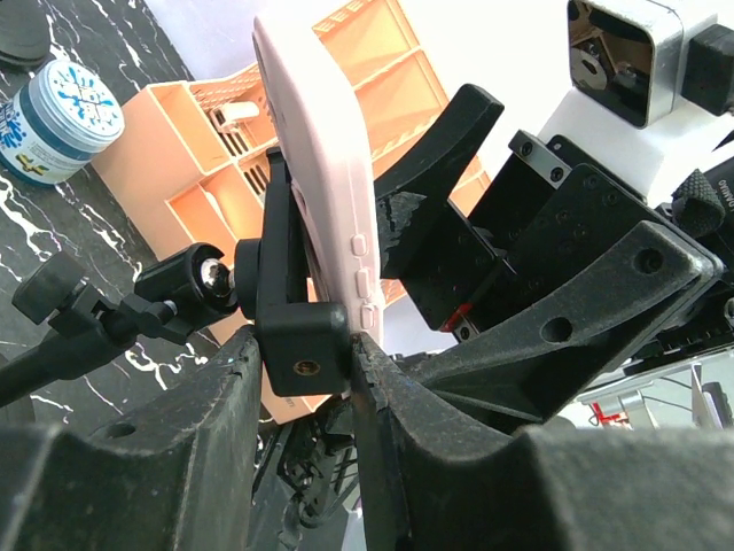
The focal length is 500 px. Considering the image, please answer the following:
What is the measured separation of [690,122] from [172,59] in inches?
24.35

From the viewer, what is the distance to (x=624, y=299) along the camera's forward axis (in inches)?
6.21

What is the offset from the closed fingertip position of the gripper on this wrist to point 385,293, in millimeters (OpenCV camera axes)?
(42, 4, 506)

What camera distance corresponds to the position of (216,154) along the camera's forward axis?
449 millimetres

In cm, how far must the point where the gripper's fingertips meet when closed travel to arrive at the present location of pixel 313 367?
1.3

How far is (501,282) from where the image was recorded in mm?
218

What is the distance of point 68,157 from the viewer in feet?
1.093

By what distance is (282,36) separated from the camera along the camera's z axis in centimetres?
12.5

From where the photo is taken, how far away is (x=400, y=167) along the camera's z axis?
0.224 meters

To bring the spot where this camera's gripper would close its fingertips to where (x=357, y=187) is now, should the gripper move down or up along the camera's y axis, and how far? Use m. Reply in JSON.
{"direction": "up", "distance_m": 0.040}

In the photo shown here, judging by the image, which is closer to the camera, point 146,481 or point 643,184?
point 146,481

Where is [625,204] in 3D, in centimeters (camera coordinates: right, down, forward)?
(8.7, -2.4, 17.8)

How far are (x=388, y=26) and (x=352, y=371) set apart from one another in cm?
59.8

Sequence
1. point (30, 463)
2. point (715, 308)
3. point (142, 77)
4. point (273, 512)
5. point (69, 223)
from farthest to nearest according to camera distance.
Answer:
point (142, 77), point (273, 512), point (69, 223), point (715, 308), point (30, 463)

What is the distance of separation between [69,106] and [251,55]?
1.302 ft

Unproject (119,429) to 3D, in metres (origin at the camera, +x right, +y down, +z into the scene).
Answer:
(-0.038, 0.023, 0.071)

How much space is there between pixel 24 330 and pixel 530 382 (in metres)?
0.297

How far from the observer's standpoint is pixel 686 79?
17.1 cm

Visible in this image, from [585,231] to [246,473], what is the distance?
0.149m

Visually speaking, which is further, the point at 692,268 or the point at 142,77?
the point at 142,77

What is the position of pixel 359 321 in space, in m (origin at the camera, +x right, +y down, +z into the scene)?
(-0.002, 0.013, 0.139)

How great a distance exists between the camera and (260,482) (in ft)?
1.433

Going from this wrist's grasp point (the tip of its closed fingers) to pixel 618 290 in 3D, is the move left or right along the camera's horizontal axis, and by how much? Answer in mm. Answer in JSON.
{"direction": "right", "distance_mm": 95}

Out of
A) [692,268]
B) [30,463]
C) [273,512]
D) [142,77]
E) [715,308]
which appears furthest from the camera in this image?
[142,77]

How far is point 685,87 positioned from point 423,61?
505 mm

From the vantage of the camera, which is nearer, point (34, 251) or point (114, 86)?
point (34, 251)

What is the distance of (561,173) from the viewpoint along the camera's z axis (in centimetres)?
20.6
